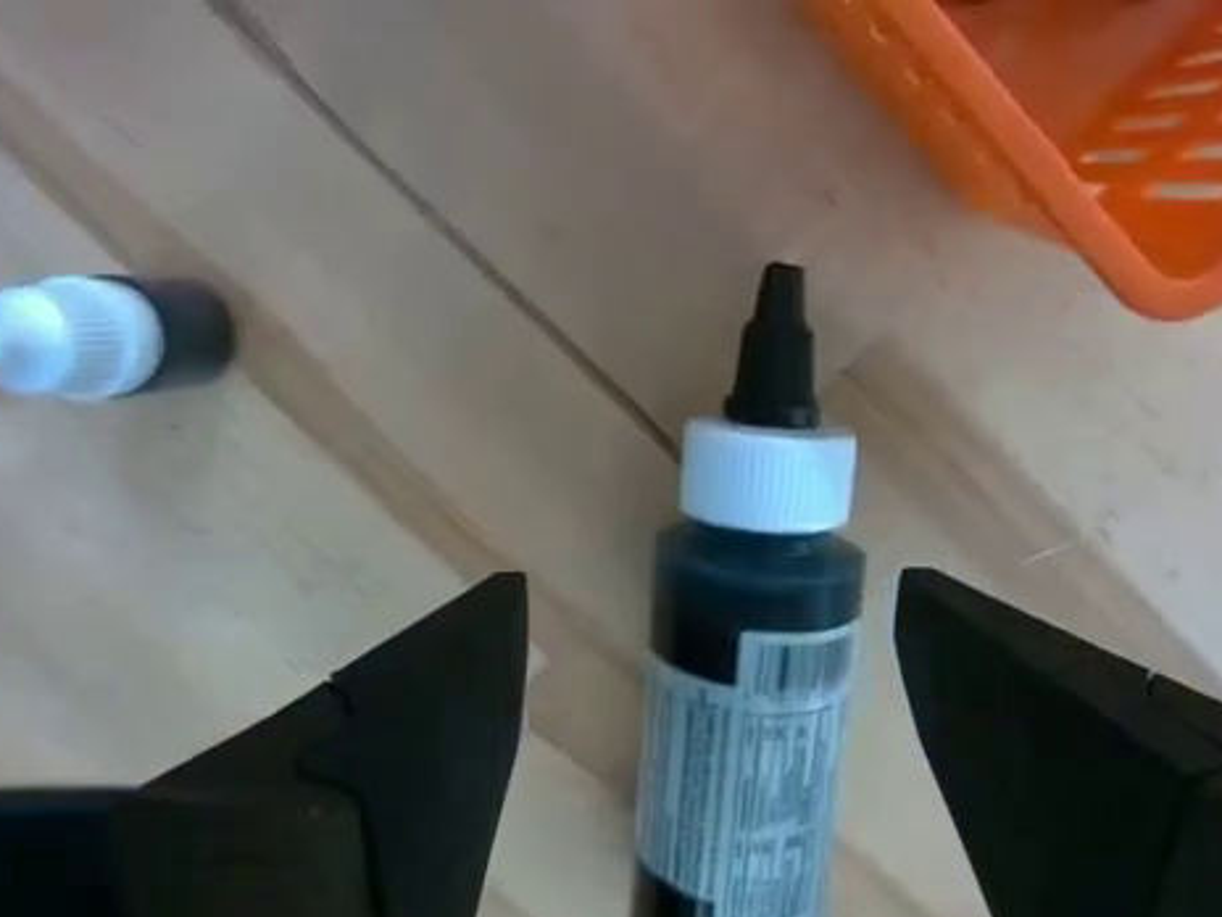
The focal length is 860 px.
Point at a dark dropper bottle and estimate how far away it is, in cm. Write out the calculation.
Location: (757, 567)
Edges: (655, 601), (858, 617)
Size in pixels = √((858 - 655)² + (617 - 601)²) = 204 px
Physical size ≈ 3.1 cm
Distance = focal length · physical size / size in pixels = 860 · 3.1 / 204 = 13.1 cm
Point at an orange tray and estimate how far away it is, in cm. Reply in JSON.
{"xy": [1162, 130], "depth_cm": 12.3}
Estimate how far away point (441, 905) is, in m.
0.074
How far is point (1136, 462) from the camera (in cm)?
15.6
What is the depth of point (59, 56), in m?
0.145
